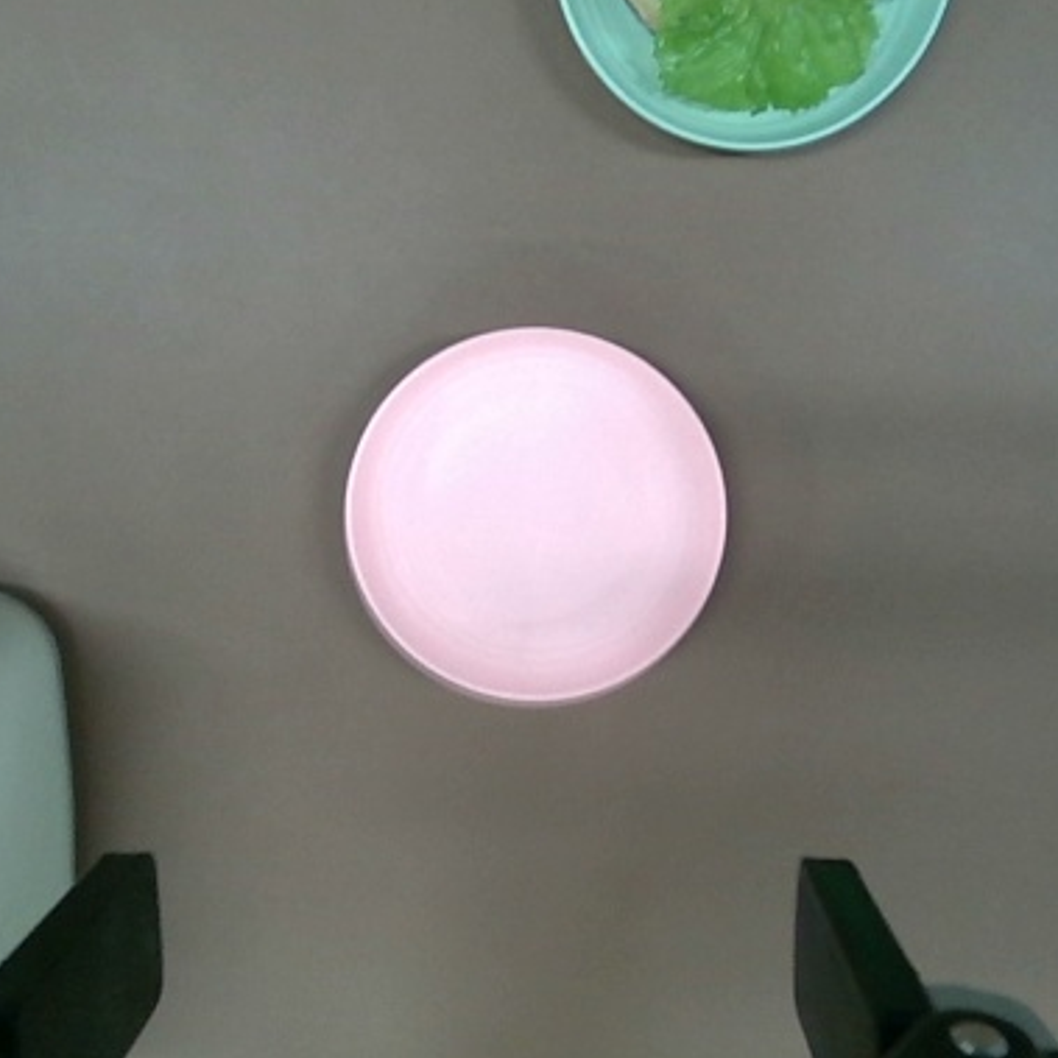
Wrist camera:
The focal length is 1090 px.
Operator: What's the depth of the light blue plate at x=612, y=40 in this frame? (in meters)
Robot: Its depth is about 0.519 meters.
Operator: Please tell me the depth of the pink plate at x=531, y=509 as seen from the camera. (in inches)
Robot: 22.6 inches or so.
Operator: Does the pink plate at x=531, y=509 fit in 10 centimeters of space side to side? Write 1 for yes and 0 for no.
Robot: 0
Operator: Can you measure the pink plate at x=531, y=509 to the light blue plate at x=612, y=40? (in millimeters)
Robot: Roughly 235 millimeters.
